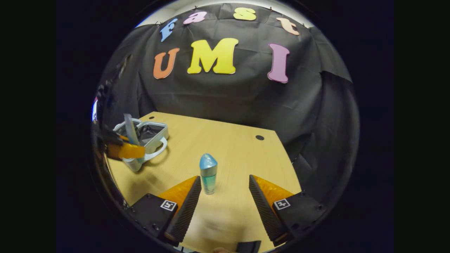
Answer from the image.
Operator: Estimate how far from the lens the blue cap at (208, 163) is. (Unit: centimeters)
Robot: 21.6
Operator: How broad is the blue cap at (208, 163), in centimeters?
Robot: 3.7
